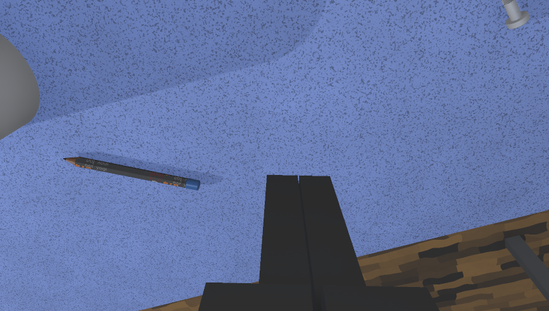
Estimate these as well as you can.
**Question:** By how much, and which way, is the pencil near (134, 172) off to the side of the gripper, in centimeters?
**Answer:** My estimate is 12.8 centimeters left.

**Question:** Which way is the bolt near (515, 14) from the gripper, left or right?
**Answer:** Confirmed: right.

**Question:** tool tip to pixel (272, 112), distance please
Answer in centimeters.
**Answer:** I estimate 11.9 centimeters.

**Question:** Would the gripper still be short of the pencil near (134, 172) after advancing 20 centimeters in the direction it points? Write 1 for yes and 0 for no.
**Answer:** 0

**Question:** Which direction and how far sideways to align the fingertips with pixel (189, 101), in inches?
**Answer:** That's 2.9 inches left.

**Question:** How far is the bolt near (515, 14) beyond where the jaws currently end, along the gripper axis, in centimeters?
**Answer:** Looks like 9.7 centimeters.

